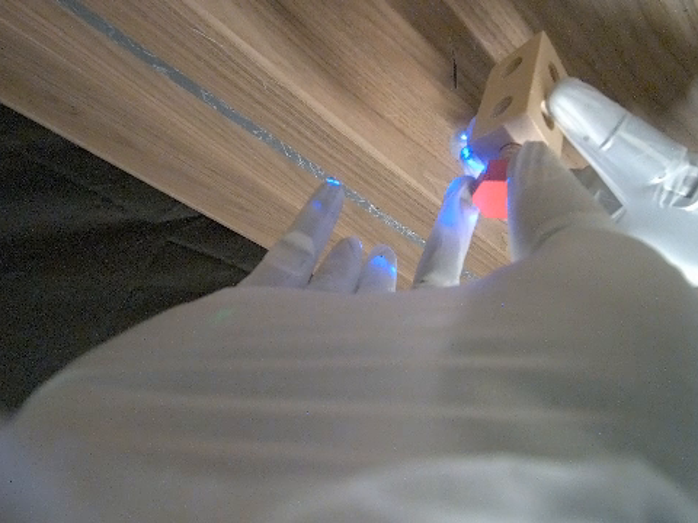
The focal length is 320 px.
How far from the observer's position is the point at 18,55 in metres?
0.41

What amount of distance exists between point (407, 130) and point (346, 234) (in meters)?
0.21

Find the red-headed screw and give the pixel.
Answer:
(492, 199)

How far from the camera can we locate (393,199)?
0.41 meters

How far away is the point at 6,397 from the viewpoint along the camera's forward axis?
16.91 inches

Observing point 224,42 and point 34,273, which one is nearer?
point 224,42

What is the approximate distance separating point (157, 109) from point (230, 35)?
0.527 ft

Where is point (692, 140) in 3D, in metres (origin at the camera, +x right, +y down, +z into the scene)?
(0.279, -0.091, 0.234)

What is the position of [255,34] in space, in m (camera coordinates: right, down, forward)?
(-0.078, -0.180, 0.296)

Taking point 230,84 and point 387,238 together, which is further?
point 387,238

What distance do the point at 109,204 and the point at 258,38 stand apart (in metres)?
0.38

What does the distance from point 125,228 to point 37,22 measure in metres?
0.24

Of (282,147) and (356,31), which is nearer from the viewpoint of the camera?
(356,31)

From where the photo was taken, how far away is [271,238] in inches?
22.99

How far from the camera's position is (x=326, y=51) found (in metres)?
0.29

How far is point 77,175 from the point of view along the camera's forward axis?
0.53 m

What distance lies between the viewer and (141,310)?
516 millimetres

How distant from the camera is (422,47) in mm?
255
